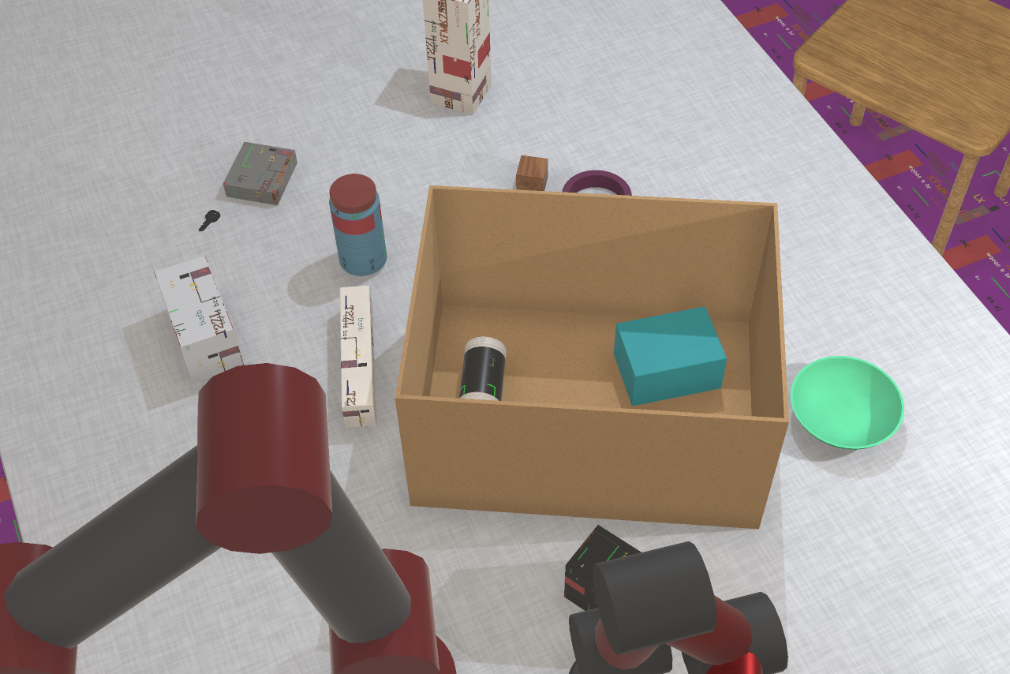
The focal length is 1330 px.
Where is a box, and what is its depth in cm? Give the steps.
Pixel: (199, 319)
Edges: (174, 327), (224, 309)
Apparent span = √((224 - 174)² + (327 - 309)²) = 53 px
True span ≈ 6.4 cm
Depth = focal length · true span / apparent span = 1330 · 6.4 / 53 = 160.6 cm
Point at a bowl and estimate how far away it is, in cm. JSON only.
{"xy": [847, 402], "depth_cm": 161.0}
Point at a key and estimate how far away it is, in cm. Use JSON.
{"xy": [210, 219], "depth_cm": 180.8}
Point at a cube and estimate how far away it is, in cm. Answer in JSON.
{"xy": [532, 174], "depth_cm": 180.2}
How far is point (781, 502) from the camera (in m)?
1.533
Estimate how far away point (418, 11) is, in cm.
206.9
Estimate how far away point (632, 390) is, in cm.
159.1
